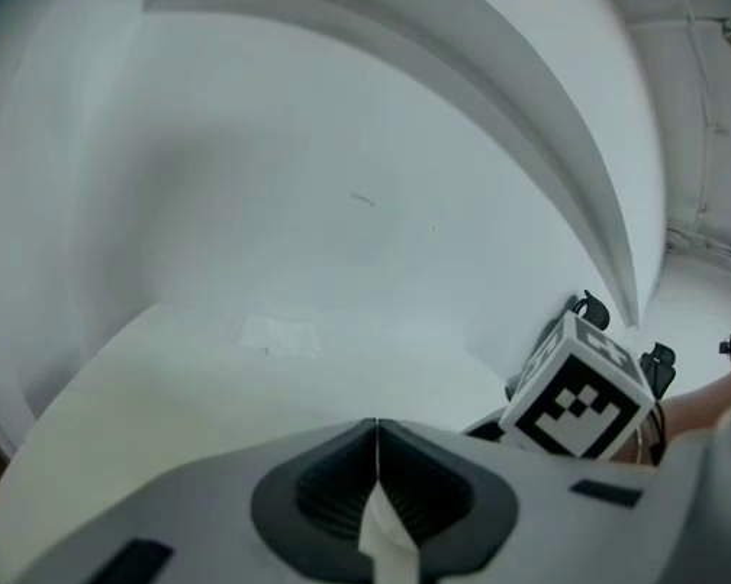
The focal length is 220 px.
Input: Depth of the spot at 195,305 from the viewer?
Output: 14.2 in
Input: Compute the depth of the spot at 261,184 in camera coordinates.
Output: 13.5 in
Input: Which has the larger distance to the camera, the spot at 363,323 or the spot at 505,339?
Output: the spot at 505,339
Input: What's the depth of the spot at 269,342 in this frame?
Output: 13.8 in
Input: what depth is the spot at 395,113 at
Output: 14.5 in
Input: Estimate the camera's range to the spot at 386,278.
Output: 18.7 in
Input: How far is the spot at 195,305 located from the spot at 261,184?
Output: 9.9 in
